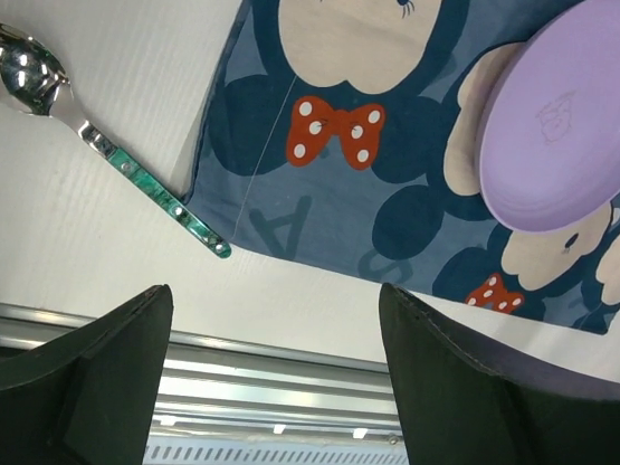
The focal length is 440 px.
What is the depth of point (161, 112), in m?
0.28
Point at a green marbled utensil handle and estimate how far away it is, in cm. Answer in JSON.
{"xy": [121, 160], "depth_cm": 28.1}
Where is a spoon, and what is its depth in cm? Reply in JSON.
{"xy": [1, 57], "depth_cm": 22.4}
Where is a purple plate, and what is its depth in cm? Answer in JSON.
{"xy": [552, 132], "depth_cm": 38.2}
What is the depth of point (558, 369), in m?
0.08
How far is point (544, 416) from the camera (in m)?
0.06
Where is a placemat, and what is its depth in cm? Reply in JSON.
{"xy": [353, 82], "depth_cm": 31.0}
